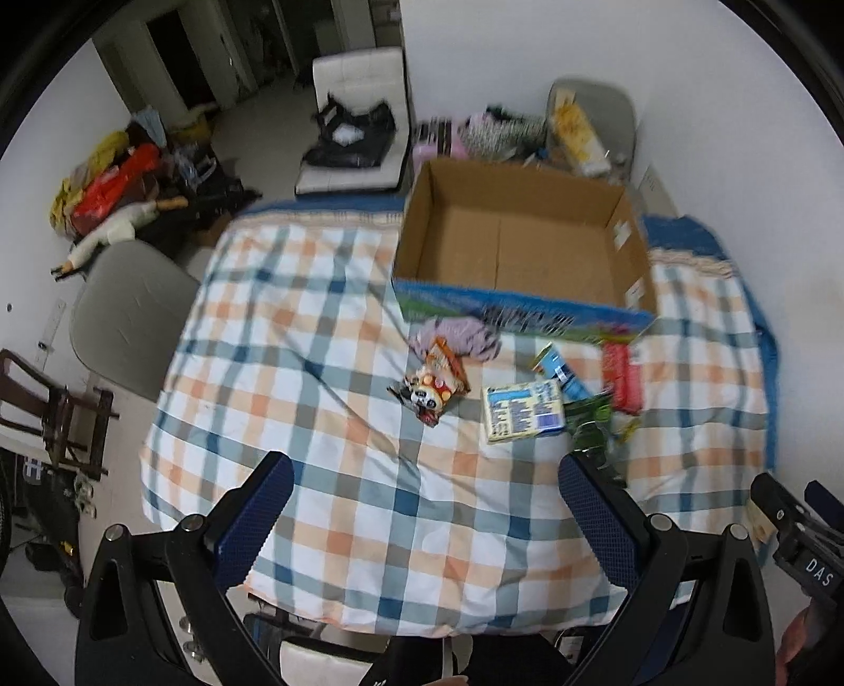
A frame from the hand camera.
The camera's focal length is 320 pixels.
Suppose the fingers open to 10 cm. Is the pale tissue pack at 523,412 narrow enough to slip between them? Reply YES or NO.
YES
From the pale tissue pack at 523,412, is the open empty cardboard box at 520,248 down or up in the frame?
up
How far should the panda snack pack at 430,393 move left/right, up/down and forward/back, in the camera's frame, to reach where the pale tissue pack at 523,412 is? Answer in cm.
right: 10.3 cm, then down: 2.0 cm, then back: 1.7 cm
The purple soft cloth at 462,338 needs to end up where the pale tissue pack at 523,412 is; how far left/right, up/down and forward/back should it go by the camera's axes? Answer in cm.
right: 6.4 cm, then down: 8.4 cm, then back: 4.3 cm
